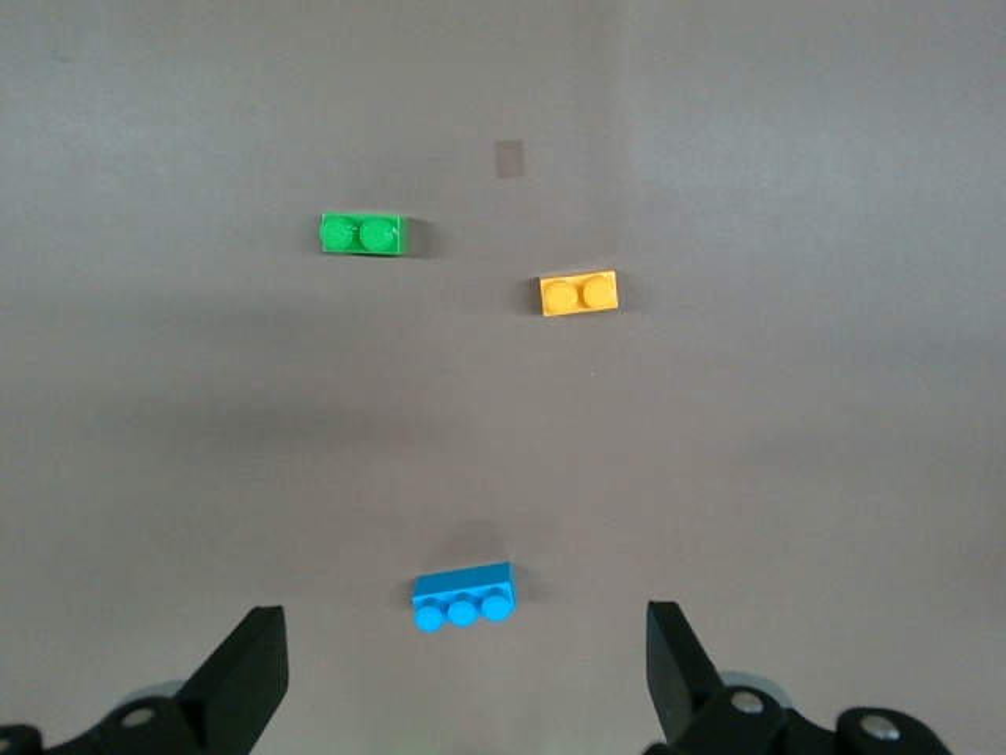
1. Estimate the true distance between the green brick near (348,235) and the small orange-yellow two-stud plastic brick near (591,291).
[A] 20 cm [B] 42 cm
A
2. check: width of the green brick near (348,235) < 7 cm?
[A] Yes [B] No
A
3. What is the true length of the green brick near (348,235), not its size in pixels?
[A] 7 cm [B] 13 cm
A
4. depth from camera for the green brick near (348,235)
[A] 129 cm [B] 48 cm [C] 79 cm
B
